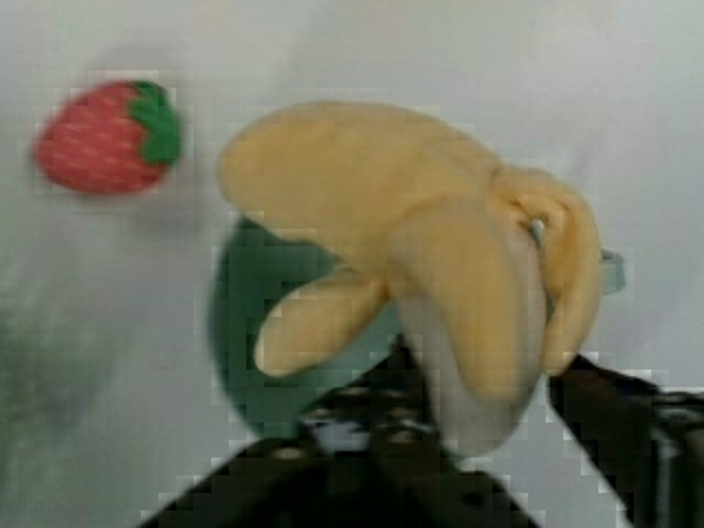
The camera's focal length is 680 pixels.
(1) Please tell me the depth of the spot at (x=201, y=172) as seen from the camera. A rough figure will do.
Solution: Approximately 30 cm.
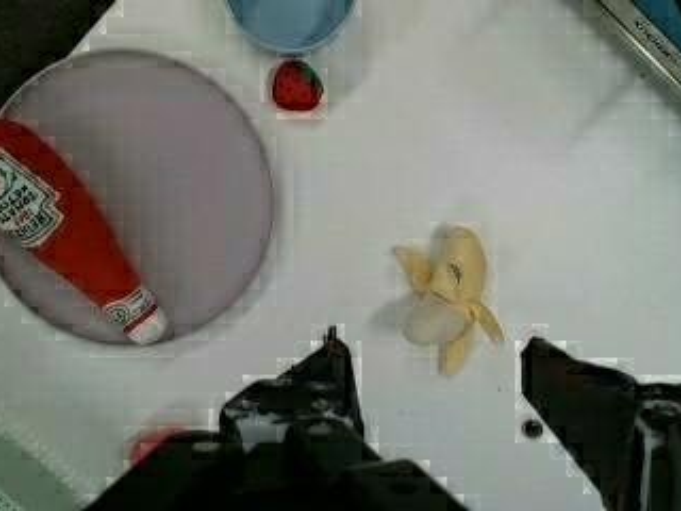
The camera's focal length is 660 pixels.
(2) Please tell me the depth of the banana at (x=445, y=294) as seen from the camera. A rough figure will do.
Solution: Approximately 57 cm.
